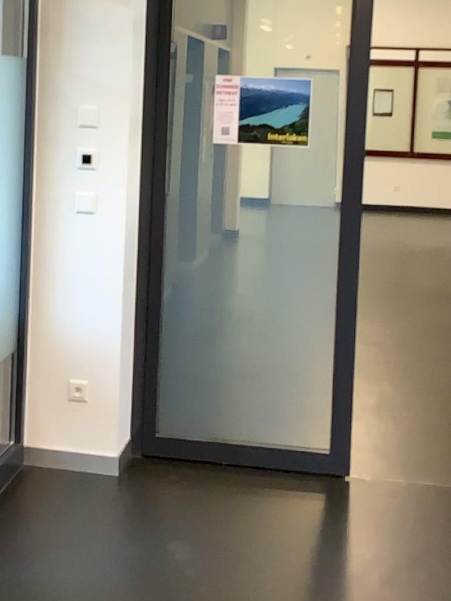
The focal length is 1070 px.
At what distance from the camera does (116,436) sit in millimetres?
4609

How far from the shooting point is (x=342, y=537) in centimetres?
405

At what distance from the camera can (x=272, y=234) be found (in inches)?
188

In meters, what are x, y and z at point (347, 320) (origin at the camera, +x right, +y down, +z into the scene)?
(0.52, 0.08, 4.66)

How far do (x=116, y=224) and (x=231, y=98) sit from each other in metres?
0.77

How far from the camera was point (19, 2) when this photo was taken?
434 cm

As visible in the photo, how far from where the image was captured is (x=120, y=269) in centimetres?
442

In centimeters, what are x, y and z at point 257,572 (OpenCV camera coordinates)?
(10, 90, 375)

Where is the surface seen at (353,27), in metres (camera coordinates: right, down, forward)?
(0.54, -1.15, 4.44)

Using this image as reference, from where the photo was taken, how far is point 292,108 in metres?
4.58

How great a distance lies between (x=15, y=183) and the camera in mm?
4504

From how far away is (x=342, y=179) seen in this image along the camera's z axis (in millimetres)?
4508

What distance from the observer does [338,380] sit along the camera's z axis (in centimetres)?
468
